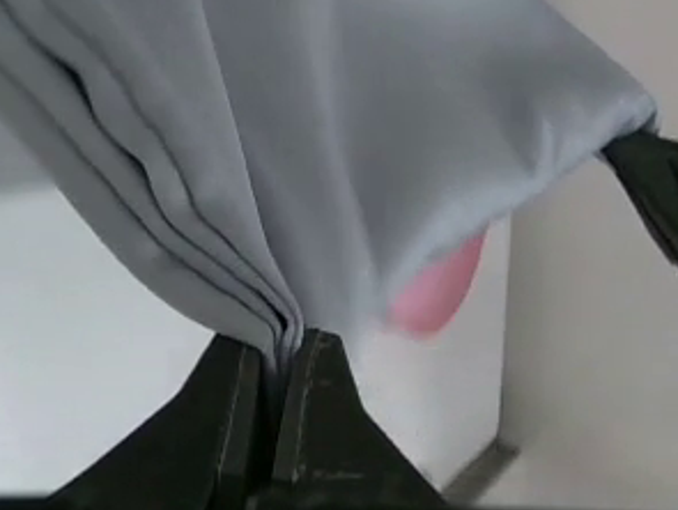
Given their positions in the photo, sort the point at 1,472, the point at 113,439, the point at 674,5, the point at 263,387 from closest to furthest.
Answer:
1. the point at 263,387
2. the point at 1,472
3. the point at 113,439
4. the point at 674,5

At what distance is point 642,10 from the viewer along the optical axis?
0.883 m

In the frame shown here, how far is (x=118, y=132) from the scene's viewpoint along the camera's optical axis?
0.146 metres

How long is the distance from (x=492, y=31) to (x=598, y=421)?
72.1cm

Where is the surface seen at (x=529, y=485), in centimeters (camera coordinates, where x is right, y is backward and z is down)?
(21.7, -103.8, 26.3)

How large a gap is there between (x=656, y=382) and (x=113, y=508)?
0.943 meters

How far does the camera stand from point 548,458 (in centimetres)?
102.0

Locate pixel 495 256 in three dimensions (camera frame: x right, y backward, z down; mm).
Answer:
(158, -925, 1)

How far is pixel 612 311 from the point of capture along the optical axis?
951 mm

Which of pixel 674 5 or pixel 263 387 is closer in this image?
pixel 263 387

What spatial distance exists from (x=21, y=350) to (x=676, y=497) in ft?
2.545

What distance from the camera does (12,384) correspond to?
39.6 centimetres

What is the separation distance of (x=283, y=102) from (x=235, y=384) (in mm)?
116

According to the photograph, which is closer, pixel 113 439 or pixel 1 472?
pixel 1 472

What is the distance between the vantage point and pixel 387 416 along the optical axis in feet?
2.451

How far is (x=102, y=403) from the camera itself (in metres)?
0.444

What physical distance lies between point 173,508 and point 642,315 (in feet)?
3.024

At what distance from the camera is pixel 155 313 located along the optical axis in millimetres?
474

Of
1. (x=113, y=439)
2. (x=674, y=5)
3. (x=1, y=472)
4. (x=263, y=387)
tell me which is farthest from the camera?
(x=674, y=5)

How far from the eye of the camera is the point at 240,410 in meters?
0.105

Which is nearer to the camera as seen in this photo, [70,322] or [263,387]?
[263,387]

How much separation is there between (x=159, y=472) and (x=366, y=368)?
2.040 feet

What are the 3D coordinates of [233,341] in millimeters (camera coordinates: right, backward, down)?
(-16, -133, 13)
